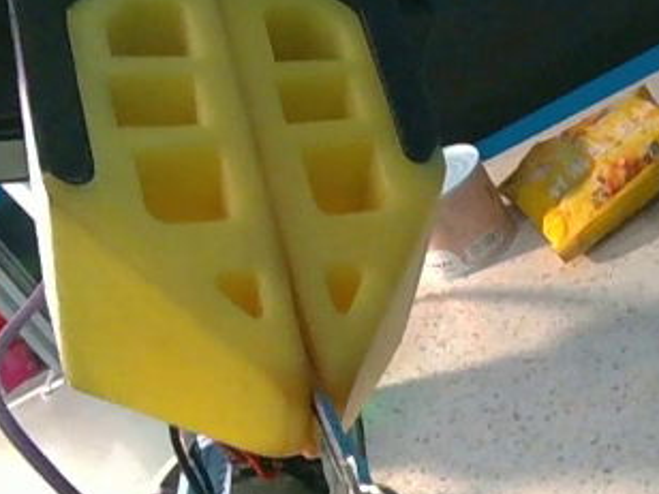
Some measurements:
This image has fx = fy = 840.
Compare the depth of the spot at (550, 80) and the spot at (354, 375); which is closer to the camera?
The spot at (354, 375)
In this picture, how far from the camera is the spot at (146, 351), in cm? Round it.
10 centimetres
In this picture, how far from the camera is the spot at (527, 240), in cm? Round it.
56 centimetres
Can you see whether the spot at (170, 107) or the spot at (612, 332) is farther from the camera?
The spot at (612, 332)
